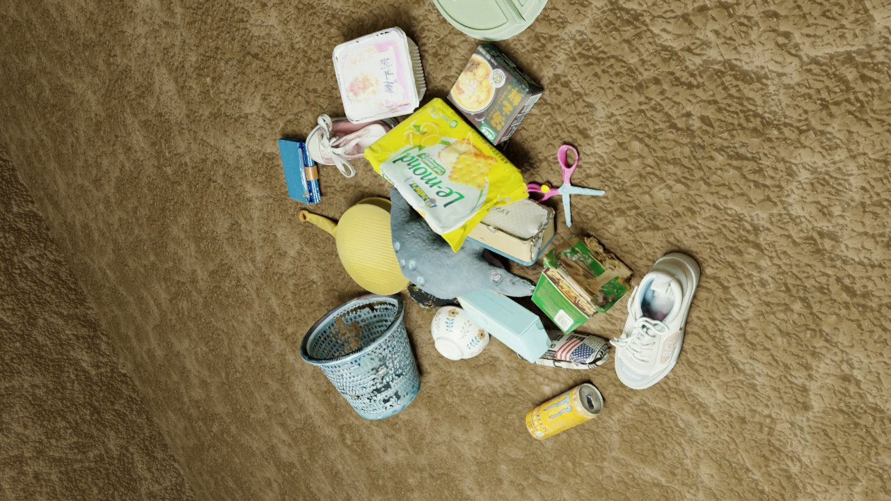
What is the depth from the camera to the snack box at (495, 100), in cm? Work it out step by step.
Edges: (464, 67), (522, 121)
True size parallel to the image plane ≈ 12.1 cm
Apparent size = √((522 - 464)² + (121 - 67)²) = 79 px
Focal length ≈ 640 px
Distance from the camera = focal length · true size / apparent size = 640 · 12.1 / 79 = 98.0 cm
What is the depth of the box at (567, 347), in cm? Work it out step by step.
Edges: (547, 349), (607, 358)
True size parallel to the image plane ≈ 10.1 cm
Apparent size = √((607 - 547)² + (358 - 349)²) = 61 px
Distance from the camera = focal length · true size / apparent size = 640 · 10.1 / 61 = 106.0 cm
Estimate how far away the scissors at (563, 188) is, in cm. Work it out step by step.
Edges: (557, 151), (604, 194)
True size parallel to the image plane ≈ 9.7 cm
Apparent size = √((604 - 557)² + (194 - 151)²) = 64 px
Distance from the camera = focal length · true size / apparent size = 640 · 9.7 / 64 = 97.0 cm
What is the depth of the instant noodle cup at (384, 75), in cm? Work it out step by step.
Edges: (373, 32), (392, 117)
True size parallel to the image plane ≈ 14.7 cm
Apparent size = √((392 - 373)² + (117 - 32)²) = 87 px
Distance from the camera = focal length · true size / apparent size = 640 · 14.7 / 87 = 108.1 cm
